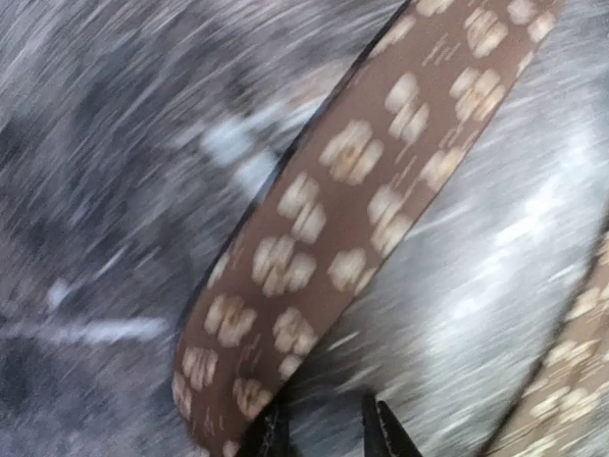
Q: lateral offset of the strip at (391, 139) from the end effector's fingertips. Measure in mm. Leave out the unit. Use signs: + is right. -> +14
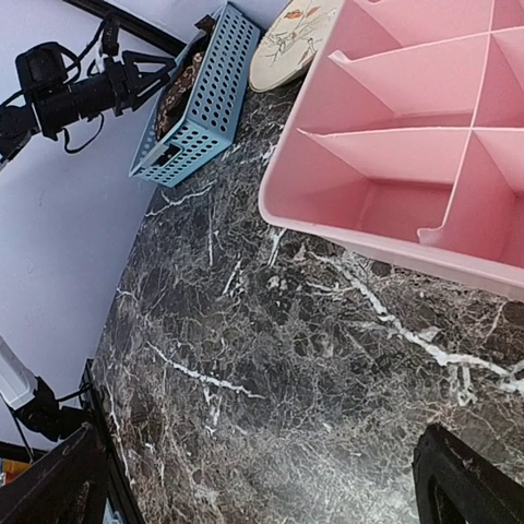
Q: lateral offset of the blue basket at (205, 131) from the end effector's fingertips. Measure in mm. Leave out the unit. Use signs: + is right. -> -72
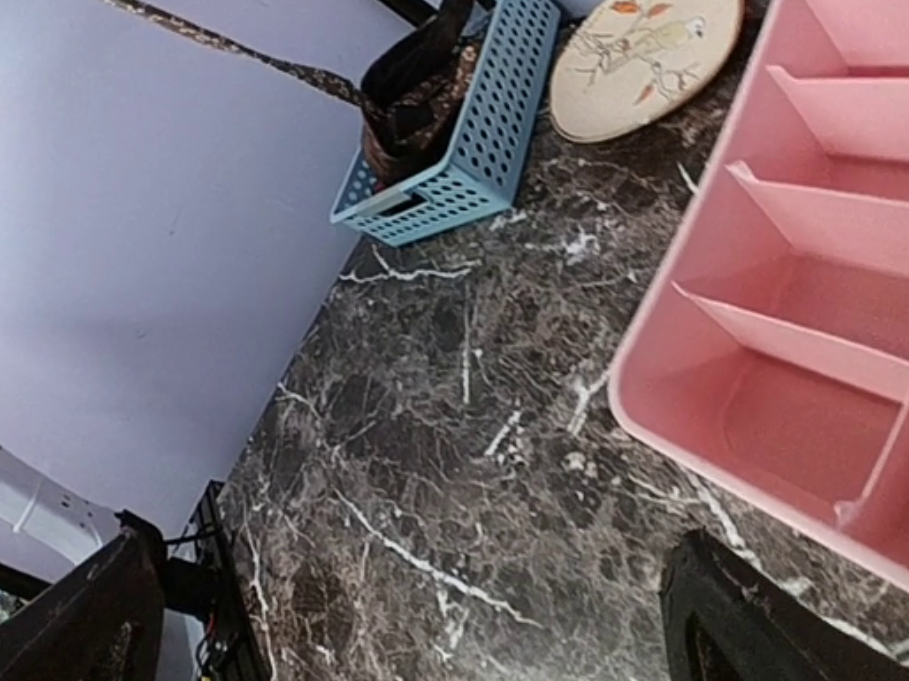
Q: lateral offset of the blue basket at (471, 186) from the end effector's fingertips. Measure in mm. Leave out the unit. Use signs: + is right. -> +50
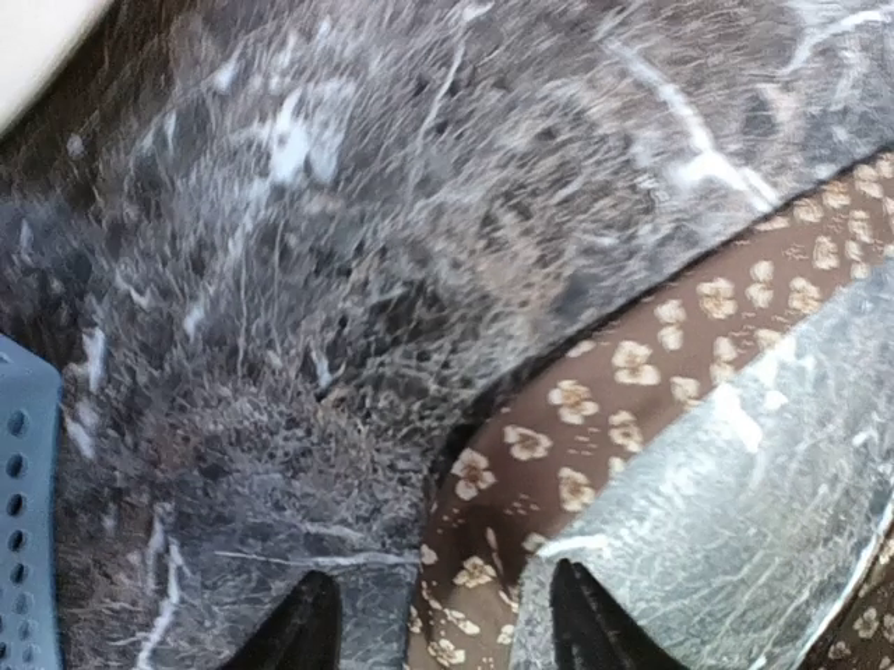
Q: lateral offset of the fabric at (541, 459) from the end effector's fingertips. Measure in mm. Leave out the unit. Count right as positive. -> +24
